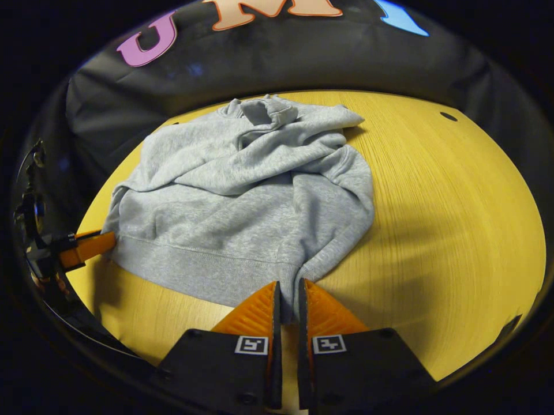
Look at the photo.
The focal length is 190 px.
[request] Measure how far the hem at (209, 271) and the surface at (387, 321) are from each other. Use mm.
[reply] 171 millimeters
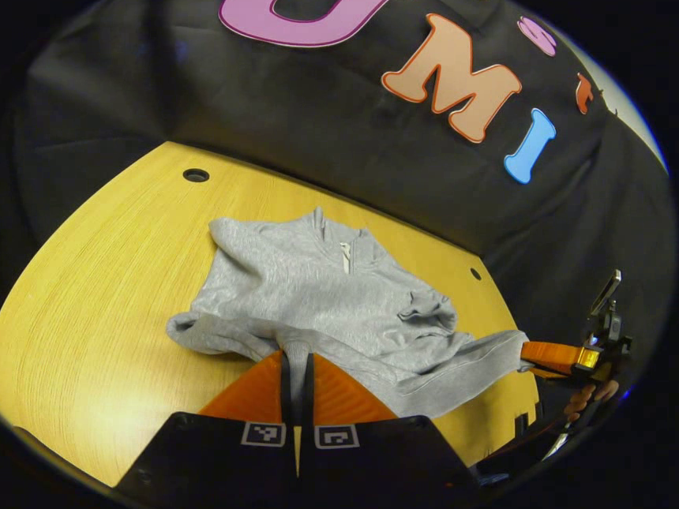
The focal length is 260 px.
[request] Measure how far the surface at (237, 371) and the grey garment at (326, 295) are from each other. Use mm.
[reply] 143 millimeters
